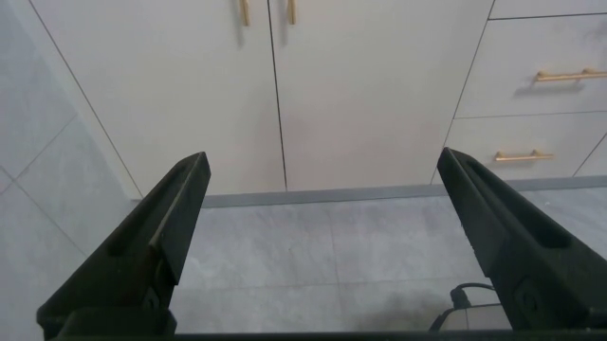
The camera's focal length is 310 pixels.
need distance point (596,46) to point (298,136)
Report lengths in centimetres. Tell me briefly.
67 cm
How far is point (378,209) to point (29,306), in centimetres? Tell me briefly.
They're about 86 cm apart.
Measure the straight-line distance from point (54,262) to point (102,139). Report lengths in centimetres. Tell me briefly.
approx 29 cm
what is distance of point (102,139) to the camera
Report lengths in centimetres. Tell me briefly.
Roughly 71 cm from the viewpoint.
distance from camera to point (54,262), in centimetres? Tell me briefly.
About 57 cm from the camera.
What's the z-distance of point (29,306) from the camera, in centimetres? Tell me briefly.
Its depth is about 51 cm.
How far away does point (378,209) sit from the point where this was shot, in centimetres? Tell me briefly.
I'd say 99 cm.
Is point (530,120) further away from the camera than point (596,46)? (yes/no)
yes
